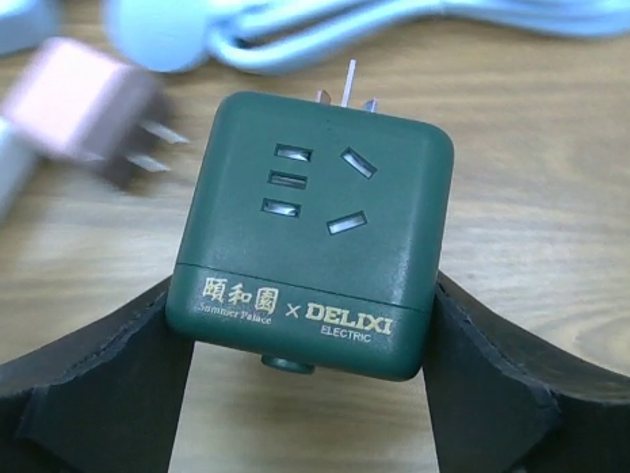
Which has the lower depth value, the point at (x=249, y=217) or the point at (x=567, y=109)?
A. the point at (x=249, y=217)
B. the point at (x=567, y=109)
A.
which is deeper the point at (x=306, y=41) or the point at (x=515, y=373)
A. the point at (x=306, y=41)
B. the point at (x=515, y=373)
A.
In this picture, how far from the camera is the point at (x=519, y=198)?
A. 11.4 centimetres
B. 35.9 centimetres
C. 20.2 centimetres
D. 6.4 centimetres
C.
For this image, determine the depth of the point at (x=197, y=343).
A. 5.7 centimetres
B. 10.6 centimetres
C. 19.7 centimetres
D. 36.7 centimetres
C.
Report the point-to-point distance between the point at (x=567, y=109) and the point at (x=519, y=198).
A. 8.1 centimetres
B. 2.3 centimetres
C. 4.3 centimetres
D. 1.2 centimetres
C.
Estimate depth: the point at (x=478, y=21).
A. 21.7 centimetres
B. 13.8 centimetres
A.
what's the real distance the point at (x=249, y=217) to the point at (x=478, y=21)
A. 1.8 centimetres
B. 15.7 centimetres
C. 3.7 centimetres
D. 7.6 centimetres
B.
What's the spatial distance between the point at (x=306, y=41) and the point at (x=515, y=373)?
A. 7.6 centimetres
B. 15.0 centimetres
B.
